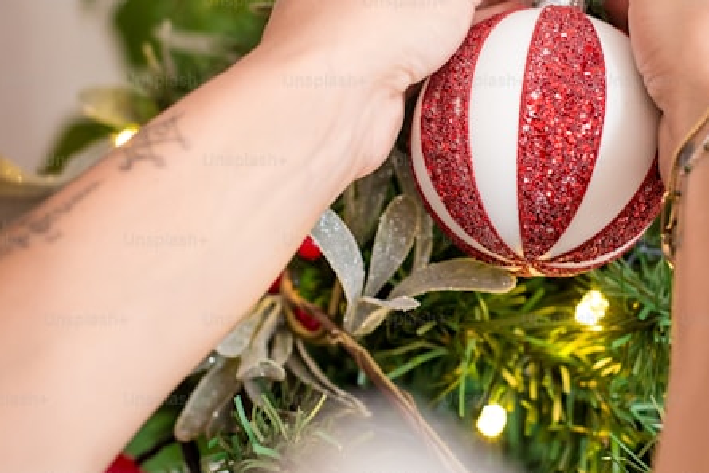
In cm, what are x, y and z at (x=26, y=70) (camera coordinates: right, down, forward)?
(-39, -20, 124)

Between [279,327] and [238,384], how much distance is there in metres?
0.04

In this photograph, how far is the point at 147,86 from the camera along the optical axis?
736 millimetres

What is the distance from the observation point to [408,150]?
1.79 feet

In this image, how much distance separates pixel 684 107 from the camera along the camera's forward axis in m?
0.46

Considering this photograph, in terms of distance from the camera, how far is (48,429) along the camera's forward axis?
17.9 inches

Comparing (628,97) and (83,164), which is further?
(83,164)

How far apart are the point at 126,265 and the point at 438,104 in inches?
6.7

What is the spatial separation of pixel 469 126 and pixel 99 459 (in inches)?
9.1

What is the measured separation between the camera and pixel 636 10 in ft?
1.63

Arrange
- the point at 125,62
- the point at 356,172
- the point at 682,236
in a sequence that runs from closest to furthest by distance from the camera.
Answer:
1. the point at 682,236
2. the point at 356,172
3. the point at 125,62

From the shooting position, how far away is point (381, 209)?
22.4 inches

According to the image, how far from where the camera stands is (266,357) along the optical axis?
53 cm

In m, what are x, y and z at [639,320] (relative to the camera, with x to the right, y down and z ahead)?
(0.16, 0.05, 0.53)

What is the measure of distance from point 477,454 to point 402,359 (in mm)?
71

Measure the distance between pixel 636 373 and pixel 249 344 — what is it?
0.69 ft

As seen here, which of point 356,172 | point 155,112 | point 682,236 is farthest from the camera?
point 155,112

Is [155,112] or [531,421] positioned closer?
[531,421]

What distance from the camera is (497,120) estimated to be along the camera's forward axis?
46 cm

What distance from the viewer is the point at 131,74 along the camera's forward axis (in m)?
1.01

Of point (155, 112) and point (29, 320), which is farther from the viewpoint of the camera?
point (155, 112)

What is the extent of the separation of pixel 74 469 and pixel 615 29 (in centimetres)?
34

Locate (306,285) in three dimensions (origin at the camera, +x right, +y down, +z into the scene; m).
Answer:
(-0.03, 0.03, 0.60)
